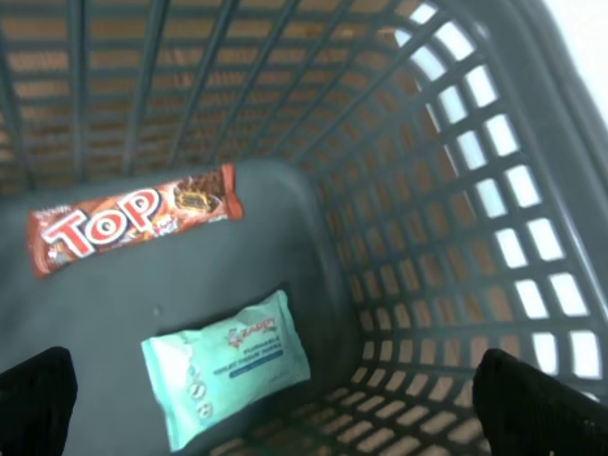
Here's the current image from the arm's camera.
Nudge the red wrapper at pixel (74,230) a little leftward in the picture: are the mint wipes pack at pixel (221,365) and the red wrapper at pixel (74,230) then further apart or closer together?
Answer: Further apart.
Shove the red wrapper at pixel (74,230) toward the mint wipes pack at pixel (221,365): does it go left or right in this picture?
Answer: Right.
